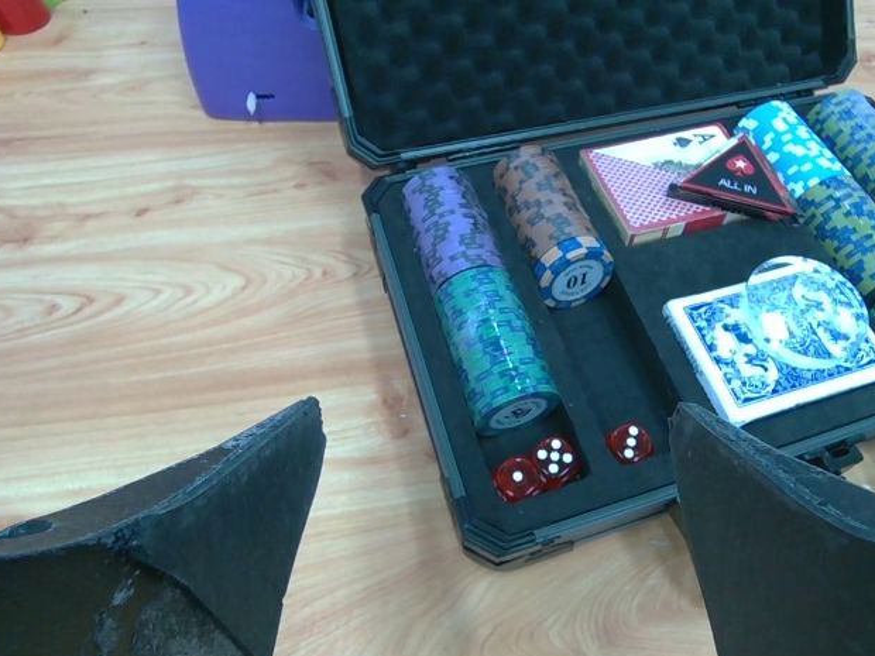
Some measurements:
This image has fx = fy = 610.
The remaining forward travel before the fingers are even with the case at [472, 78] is twenty-six centimetres.
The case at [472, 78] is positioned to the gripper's left.
